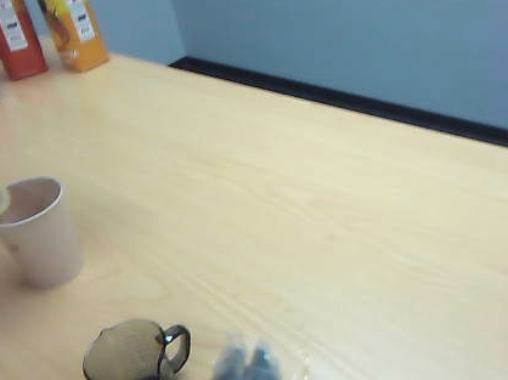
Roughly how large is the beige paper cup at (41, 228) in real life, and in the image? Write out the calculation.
Real size ≈ 10.8 cm
Edges: (10, 185), (74, 275)
Size in the image = √((74 - 10)² + (275 - 185)²) = 110 px
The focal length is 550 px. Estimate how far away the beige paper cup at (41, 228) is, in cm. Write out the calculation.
Depth = focal length · real size / size in the image = 550 · 10.8 / 110 = 54.0 cm
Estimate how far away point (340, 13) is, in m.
2.088
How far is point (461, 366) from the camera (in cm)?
42.3
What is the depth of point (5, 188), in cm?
53.8
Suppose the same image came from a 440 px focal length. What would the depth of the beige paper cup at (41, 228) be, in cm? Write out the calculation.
Depth = focal length · real size / size in the image = 440 · 10.8 / 110 = 43.2 cm
